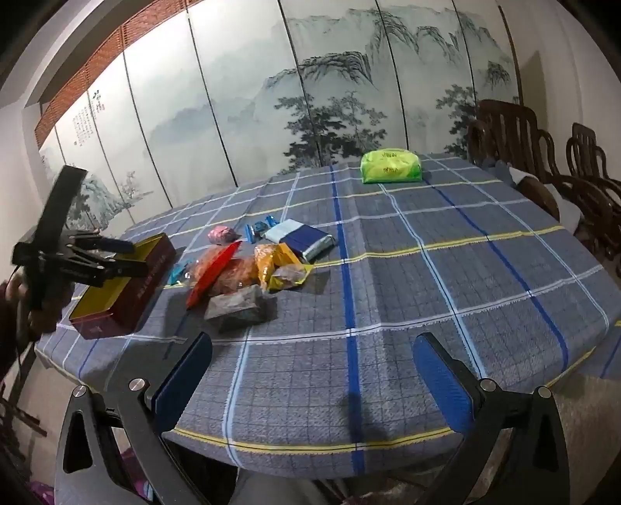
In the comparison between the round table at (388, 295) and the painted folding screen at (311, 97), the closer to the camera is the round table.
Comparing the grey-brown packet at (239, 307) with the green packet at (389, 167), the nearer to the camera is the grey-brown packet.
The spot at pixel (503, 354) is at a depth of one hundred forty-five millimetres.
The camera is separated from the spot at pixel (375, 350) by one hundred ninety-two millimetres.
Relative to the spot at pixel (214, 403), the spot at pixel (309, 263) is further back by one hundred thirty-eight millimetres.
